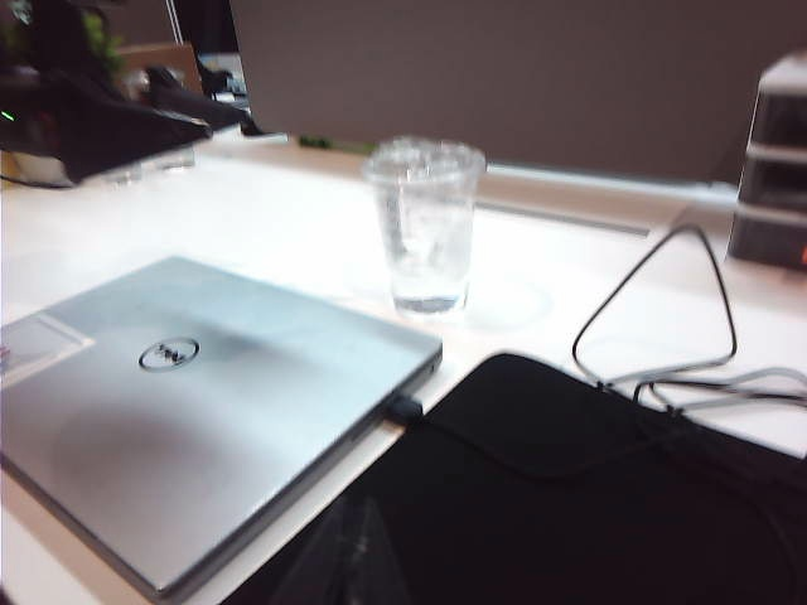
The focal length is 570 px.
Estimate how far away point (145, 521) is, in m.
0.274
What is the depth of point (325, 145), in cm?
100.5
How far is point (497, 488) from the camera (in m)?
0.293
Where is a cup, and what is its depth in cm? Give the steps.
Location: (428, 228)
Endpoints: (402, 309), (429, 140)
Apparent size = √((429 - 402)² + (309 - 140)²) = 171 px
Actual size ≈ 13.7 cm
Depth = focal length · actual size / apparent size = 570 · 13.7 / 171 = 45.7 cm
